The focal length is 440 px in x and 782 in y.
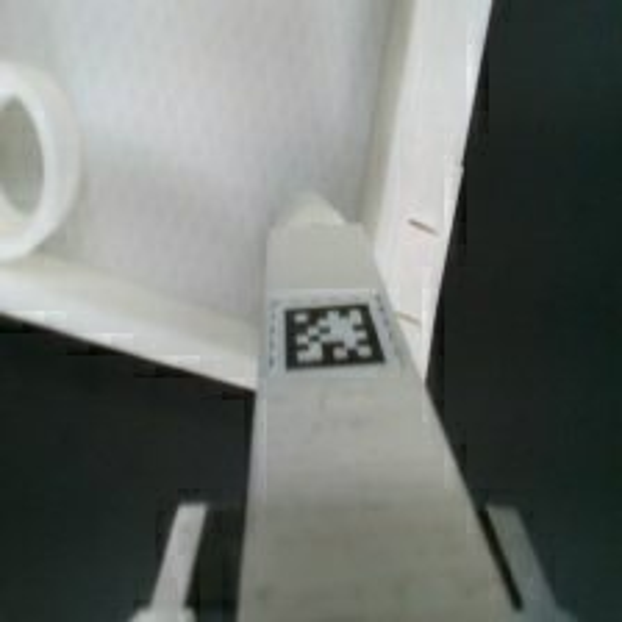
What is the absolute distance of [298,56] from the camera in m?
0.171

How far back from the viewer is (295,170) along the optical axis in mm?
177

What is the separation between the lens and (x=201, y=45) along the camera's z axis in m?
0.164

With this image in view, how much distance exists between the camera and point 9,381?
16.9 centimetres

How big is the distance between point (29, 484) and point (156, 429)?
5.1cm

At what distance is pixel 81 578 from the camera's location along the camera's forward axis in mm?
185

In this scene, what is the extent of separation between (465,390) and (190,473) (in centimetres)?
12.6

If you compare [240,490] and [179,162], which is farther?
[240,490]

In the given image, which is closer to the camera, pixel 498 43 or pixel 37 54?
pixel 37 54

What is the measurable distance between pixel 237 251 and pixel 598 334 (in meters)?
0.174

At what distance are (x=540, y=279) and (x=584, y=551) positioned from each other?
0.297 ft

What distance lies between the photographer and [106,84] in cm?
16.0

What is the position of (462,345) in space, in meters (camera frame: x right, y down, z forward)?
(0.067, 0.010, 0.201)

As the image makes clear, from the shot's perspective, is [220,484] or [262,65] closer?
[262,65]

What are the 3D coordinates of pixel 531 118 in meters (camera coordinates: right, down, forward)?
(0.095, -0.046, 0.193)

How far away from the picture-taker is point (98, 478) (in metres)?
0.180

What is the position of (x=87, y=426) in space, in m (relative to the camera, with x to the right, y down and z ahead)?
(-0.092, 0.027, 0.177)

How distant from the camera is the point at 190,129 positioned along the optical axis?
16.8cm

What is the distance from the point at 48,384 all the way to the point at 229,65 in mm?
99

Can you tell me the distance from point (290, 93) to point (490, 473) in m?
0.138

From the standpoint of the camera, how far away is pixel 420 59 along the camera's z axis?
15.5 cm
